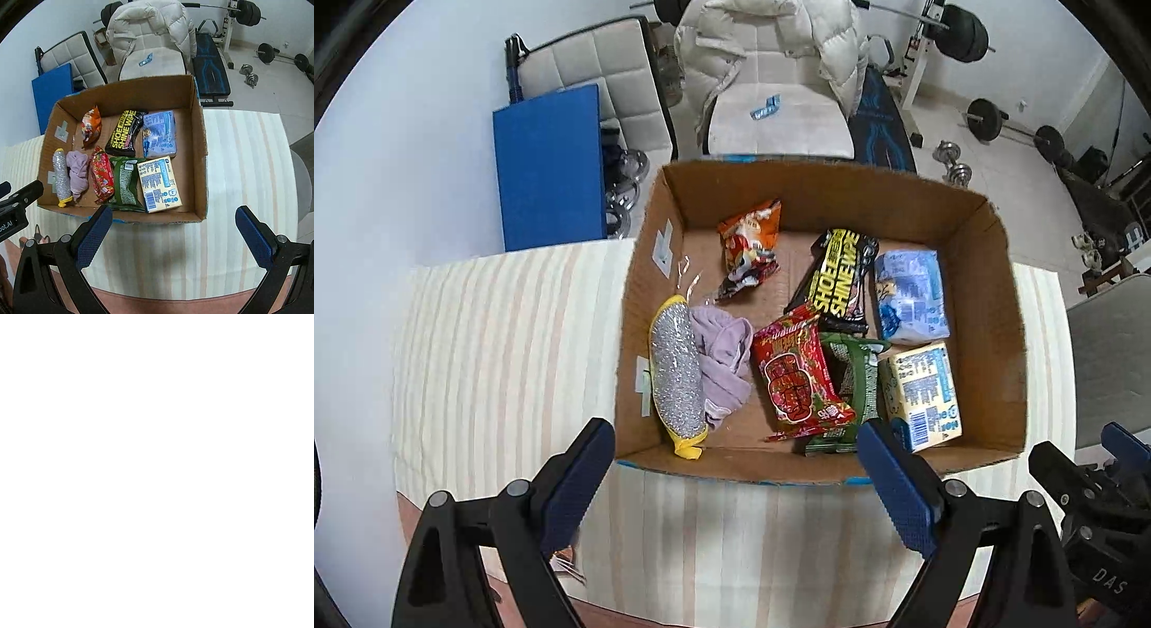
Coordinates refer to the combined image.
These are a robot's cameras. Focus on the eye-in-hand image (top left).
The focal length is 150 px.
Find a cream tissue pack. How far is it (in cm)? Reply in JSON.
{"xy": [160, 185], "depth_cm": 24.2}
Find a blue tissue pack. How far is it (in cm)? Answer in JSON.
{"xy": [160, 133], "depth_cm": 28.1}
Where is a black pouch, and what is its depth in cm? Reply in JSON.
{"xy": [126, 133], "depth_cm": 29.6}
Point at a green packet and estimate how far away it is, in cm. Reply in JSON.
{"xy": [126, 183], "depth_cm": 25.0}
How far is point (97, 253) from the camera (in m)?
0.264
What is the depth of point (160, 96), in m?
0.289
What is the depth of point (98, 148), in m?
0.261
